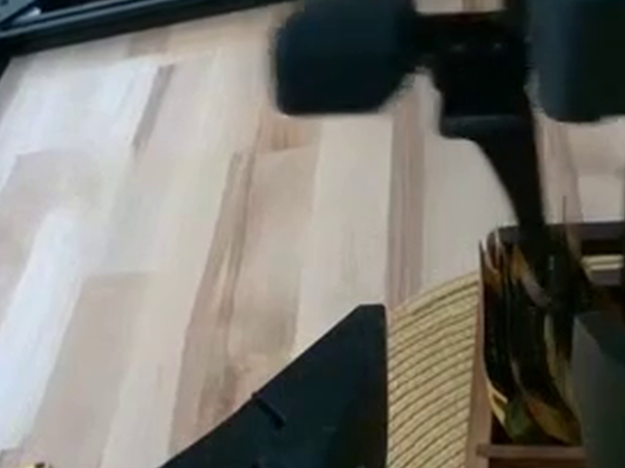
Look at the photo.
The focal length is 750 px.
Depth reading at point (614, 204), in cm?
around 34.7 cm
Judging by depth only, is point (471, 68) nearer to the viewer than point (372, 247)?
yes
Work out how far point (462, 314) is from the camera's viewpoint. Report lengths in cm.
around 33.6 cm
Could you tell me how far apart point (614, 204) and point (462, 314) really are, in cm?
around 9.4 cm
